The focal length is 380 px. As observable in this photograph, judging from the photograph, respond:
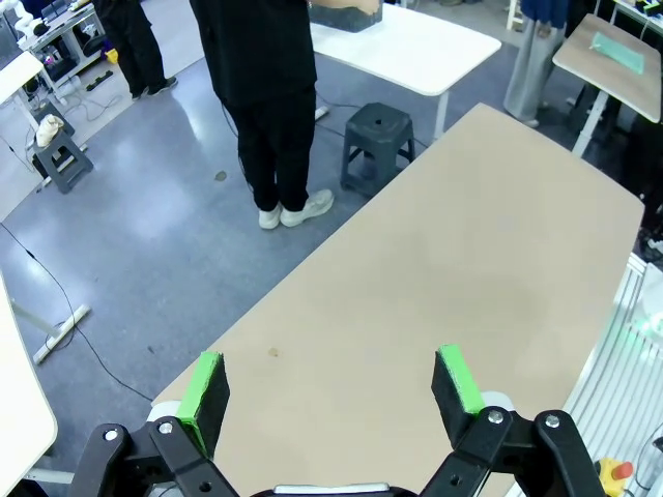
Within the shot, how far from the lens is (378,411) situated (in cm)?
62.0

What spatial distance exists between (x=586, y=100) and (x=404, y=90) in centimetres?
134.1

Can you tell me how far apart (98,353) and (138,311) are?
327 millimetres

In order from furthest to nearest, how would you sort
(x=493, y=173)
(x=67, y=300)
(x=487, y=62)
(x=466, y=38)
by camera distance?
(x=487, y=62), (x=67, y=300), (x=466, y=38), (x=493, y=173)

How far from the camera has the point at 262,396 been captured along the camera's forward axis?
65.2cm

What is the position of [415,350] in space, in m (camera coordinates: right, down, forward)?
(0.159, 0.177, 0.672)

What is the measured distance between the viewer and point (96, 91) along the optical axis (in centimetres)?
324.1

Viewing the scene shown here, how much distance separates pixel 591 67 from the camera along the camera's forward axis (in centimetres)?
136.1

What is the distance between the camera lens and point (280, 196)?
5.822ft

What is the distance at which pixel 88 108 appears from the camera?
306.3 cm

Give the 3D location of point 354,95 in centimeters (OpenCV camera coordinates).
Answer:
(17.6, -114.2, 253.1)

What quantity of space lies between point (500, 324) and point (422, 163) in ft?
1.491

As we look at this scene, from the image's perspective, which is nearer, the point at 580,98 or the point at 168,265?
the point at 168,265

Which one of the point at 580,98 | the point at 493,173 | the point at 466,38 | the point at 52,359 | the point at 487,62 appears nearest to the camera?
the point at 493,173

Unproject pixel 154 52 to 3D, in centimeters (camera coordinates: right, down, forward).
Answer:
(-149.7, -173.2, 264.2)

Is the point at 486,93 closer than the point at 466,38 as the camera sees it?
No

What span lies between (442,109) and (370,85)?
1329mm

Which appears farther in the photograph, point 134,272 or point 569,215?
point 134,272

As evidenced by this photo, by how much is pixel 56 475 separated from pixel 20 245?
7.173 feet

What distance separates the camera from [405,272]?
0.760 meters

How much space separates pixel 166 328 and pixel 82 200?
4.530ft

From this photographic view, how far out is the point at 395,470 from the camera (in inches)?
22.10

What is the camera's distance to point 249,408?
640mm
